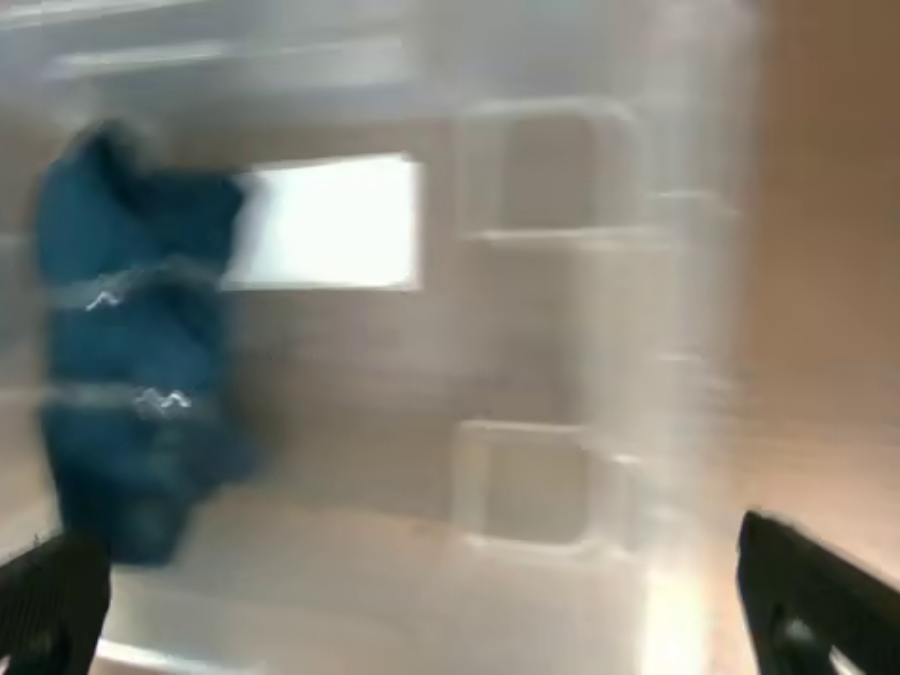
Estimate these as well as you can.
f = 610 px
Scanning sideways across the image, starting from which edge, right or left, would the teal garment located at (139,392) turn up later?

right

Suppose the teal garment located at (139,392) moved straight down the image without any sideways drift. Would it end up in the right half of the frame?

no

